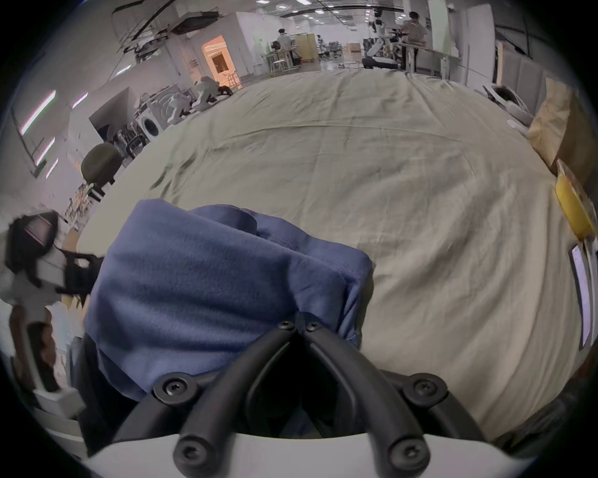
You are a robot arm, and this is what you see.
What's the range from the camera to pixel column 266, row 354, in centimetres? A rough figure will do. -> 7 centimetres.
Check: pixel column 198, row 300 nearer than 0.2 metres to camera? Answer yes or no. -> Yes.
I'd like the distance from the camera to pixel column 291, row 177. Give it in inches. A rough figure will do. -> 7 inches.
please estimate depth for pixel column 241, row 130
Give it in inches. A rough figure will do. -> 12 inches.
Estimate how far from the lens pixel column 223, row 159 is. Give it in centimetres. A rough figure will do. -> 25 centimetres.
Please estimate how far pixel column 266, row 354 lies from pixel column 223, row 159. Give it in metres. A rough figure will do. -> 0.27 metres.
